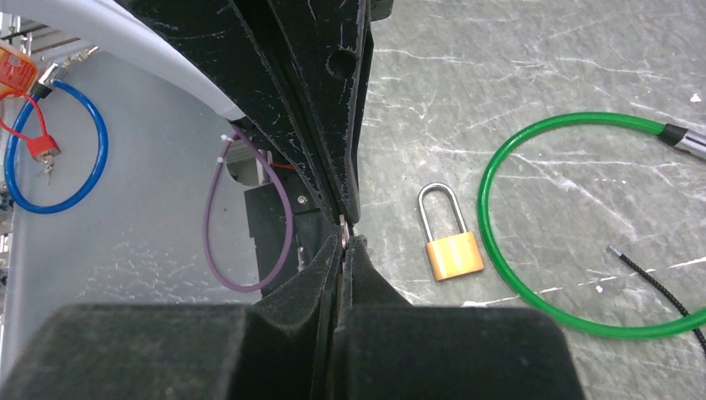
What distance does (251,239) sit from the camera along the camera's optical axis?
46.9 centimetres

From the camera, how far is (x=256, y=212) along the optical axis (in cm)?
47.7

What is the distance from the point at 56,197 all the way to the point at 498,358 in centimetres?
69.0

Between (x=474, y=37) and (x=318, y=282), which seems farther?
(x=474, y=37)

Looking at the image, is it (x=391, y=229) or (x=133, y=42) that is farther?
(x=391, y=229)

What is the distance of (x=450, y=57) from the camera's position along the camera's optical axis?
0.49 metres

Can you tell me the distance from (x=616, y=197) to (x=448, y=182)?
0.19m

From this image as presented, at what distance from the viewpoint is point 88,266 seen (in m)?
0.50

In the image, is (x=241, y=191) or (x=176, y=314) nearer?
(x=176, y=314)

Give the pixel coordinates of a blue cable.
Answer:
[104,142]

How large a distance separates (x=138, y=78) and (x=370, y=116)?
0.39 meters

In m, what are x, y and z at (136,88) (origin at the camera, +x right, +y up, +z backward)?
(-0.352, 0.173, -0.566)

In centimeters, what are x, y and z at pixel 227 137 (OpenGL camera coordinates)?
(-18.5, 8.5, -50.7)

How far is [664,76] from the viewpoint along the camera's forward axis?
0.44 m

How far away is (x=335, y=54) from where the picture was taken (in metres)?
0.09

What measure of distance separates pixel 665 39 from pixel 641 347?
1.225 ft

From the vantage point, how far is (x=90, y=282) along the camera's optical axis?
0.49 meters

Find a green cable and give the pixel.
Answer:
(583, 117)

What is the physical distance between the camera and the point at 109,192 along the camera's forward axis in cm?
52.5
